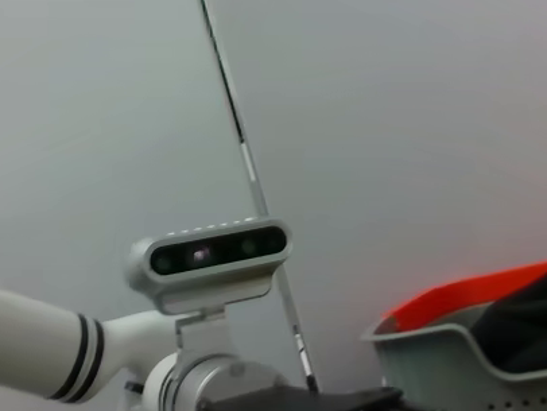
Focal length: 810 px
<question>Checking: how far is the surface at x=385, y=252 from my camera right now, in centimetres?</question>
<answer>74.2 centimetres.</answer>
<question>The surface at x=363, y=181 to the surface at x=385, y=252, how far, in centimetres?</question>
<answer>6.8 centimetres.</answer>
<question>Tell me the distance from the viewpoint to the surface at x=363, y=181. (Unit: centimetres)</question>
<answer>74.2 centimetres.</answer>
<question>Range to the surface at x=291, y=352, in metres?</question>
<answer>0.725 metres.</answer>
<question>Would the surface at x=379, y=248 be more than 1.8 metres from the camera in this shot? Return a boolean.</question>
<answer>False</answer>
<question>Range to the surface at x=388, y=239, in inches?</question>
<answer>29.2 inches.</answer>
